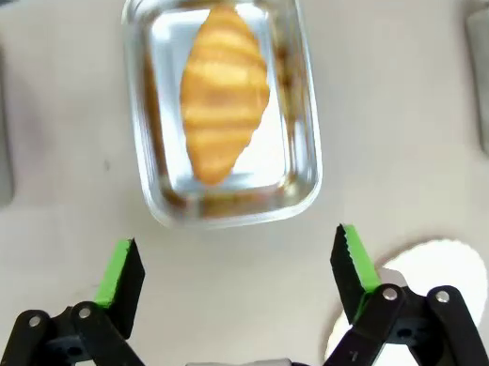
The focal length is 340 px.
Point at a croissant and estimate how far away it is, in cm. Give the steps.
Position in the image: (225, 105)
Edges: (181, 91), (269, 91)
Span in the image = 269 - 181 = 88 px
Physical span ≈ 6.5 cm
Depth = focal length * physical span / span in the image = 340 * 6.5 / 88 = 25.1 cm
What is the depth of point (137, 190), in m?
0.29
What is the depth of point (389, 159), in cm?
29.4
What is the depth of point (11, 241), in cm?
29.0
